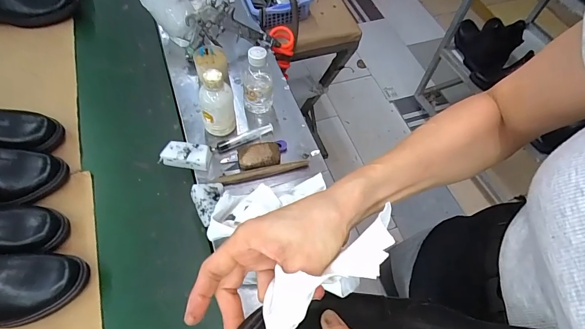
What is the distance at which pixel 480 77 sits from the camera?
1.275m

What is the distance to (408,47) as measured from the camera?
206.5cm

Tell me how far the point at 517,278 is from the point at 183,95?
63.0 centimetres

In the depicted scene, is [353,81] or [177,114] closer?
[177,114]

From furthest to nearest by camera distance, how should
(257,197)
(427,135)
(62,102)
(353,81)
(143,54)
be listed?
(353,81)
(143,54)
(62,102)
(257,197)
(427,135)

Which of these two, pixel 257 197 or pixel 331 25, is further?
pixel 331 25

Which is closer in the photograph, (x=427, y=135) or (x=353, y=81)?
(x=427, y=135)

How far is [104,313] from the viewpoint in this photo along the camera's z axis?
1.650ft

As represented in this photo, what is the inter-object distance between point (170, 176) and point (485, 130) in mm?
505

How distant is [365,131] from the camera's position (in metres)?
1.681

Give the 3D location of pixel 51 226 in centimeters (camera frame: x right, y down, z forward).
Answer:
(-37.4, 9.6, 52.0)

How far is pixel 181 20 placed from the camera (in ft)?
2.302

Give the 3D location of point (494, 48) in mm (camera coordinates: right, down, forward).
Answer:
(807, -463, 1338)

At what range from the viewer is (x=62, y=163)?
594 mm

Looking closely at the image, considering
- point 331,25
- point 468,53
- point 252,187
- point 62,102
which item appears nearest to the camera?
point 252,187

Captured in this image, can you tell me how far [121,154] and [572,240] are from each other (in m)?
0.663

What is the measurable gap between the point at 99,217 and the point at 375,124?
139.6 cm

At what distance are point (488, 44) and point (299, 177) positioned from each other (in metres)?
1.176

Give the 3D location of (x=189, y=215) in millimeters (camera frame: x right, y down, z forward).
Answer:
(-173, 85, 563)

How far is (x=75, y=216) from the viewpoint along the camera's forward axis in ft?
1.864

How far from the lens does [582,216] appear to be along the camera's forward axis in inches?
7.45

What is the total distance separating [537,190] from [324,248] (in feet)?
0.483

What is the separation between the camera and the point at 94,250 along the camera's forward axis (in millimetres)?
543
